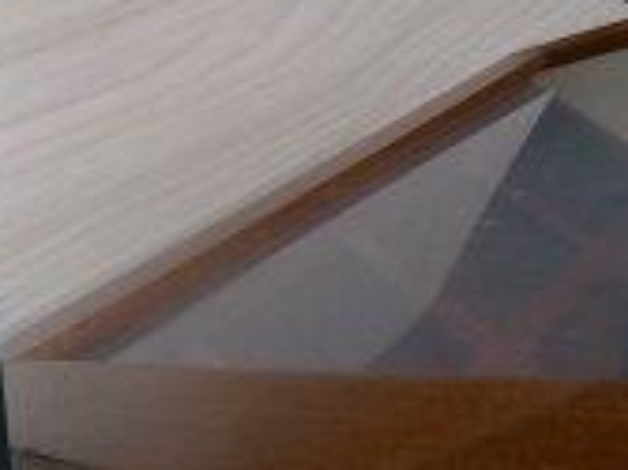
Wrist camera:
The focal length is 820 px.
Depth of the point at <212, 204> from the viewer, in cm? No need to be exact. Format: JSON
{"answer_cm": 30}
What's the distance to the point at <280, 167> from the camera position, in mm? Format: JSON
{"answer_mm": 330}
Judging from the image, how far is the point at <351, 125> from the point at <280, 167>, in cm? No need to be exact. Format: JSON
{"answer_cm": 5}
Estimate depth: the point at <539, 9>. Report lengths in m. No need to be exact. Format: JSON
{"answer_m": 0.50}
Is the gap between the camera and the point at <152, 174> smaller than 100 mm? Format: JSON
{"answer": false}
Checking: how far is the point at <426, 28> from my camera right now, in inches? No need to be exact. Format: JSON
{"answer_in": 18}
